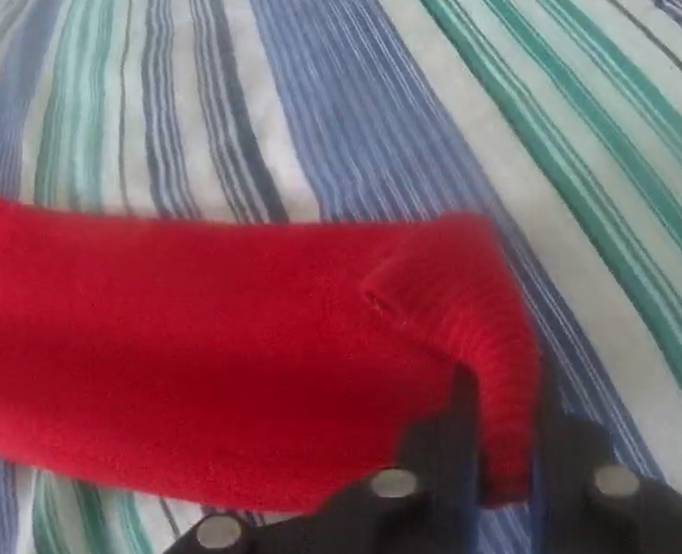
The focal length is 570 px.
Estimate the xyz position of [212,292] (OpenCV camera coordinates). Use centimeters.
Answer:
(-3.8, 0.5, 16.5)

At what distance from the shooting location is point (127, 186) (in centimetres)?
22.3

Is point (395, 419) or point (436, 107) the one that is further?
point (436, 107)

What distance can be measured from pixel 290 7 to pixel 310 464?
19.3 cm

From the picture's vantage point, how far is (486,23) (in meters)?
0.191

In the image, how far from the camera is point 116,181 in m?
0.228

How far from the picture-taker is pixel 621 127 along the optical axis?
0.511 feet

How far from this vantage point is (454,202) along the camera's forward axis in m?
0.162

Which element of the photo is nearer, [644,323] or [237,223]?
[644,323]

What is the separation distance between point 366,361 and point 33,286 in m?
0.132

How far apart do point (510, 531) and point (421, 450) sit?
56mm

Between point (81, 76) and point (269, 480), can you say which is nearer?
point (269, 480)

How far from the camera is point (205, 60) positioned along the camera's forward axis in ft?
0.795

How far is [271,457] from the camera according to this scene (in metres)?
0.136

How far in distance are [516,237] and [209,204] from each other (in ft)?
0.356

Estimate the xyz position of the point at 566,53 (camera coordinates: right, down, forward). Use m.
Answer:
(0.076, -0.078, 0.175)

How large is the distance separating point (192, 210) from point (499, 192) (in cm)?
11.0

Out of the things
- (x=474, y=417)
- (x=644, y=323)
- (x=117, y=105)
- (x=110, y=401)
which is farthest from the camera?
(x=117, y=105)

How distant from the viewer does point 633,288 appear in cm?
13.4

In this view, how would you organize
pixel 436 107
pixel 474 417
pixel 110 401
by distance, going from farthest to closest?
pixel 436 107 → pixel 110 401 → pixel 474 417

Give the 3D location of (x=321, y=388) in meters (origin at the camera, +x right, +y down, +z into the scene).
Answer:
(-0.006, 0.028, 0.141)

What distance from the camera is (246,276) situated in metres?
0.166
